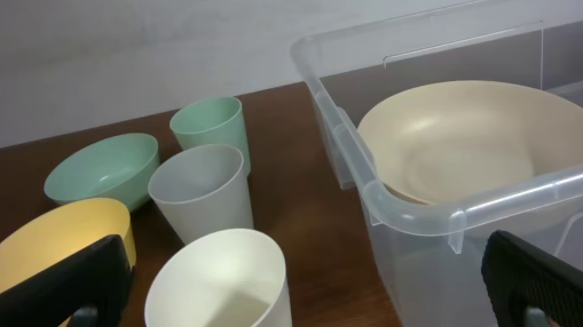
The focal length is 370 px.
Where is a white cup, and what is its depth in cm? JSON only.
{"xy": [198, 184], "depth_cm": 33.2}
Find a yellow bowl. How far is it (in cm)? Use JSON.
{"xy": [78, 223], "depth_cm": 34.0}
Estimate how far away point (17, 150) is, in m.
0.58
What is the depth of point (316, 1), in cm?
58.4
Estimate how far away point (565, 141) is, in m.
0.31
